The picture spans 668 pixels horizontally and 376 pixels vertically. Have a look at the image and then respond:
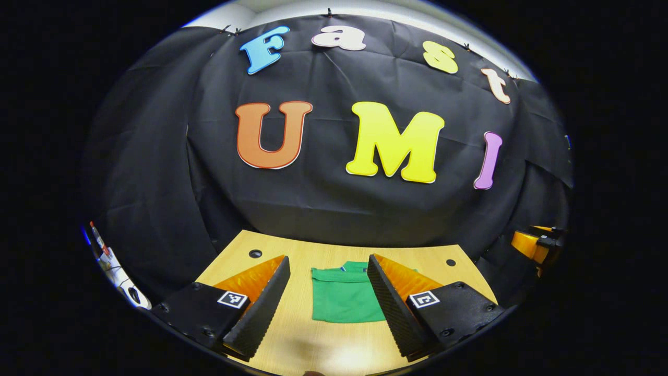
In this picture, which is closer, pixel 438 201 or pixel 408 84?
pixel 408 84

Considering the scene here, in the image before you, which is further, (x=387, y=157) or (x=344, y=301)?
(x=387, y=157)

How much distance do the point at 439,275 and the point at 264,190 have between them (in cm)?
77.1

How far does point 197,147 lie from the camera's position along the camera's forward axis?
21.12 inches

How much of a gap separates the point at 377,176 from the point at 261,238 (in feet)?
1.830

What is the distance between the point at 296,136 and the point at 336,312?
0.648 meters

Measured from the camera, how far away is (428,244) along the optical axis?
646mm

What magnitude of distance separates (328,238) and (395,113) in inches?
23.81

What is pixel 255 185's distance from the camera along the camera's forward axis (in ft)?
1.941

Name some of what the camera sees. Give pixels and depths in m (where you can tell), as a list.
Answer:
- green shirt (342, 295): 0.418 m
- wooden table (313, 344)

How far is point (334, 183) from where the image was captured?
1.871ft

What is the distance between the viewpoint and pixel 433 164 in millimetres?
527

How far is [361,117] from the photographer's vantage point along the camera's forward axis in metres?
0.505

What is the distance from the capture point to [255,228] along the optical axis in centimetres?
66.4

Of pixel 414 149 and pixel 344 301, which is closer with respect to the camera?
pixel 344 301

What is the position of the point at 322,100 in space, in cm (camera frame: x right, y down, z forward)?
(-3.4, -36.0, 50.2)

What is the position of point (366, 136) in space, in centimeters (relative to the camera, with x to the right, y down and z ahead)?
(11.1, -20.8, 52.1)

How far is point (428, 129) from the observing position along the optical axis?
49.4cm
